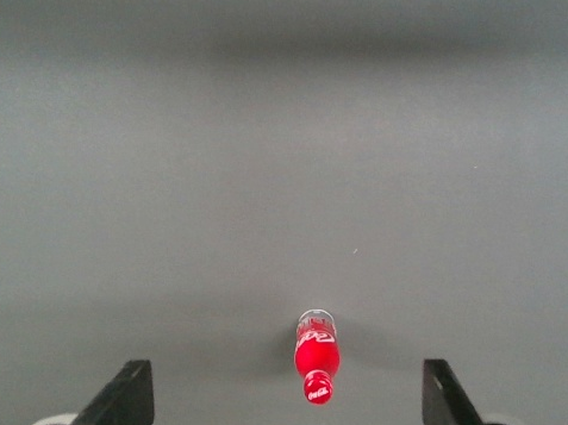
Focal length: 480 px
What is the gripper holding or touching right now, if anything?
Nothing, it's open and empty.
Work out how far the spot at pixel (x=122, y=58) is from the camera's viewpoint. Round it.
around 24 in
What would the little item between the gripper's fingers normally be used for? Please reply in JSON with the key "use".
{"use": "holding a drink"}
which one closer to camera, the spot at pixel (x=107, y=332) or the red bottle located at (x=317, y=358)?
the red bottle located at (x=317, y=358)
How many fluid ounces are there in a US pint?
There are 16 US fluid ounces in a US pint.
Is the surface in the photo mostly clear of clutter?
Yes, the grey surface is mostly empty.
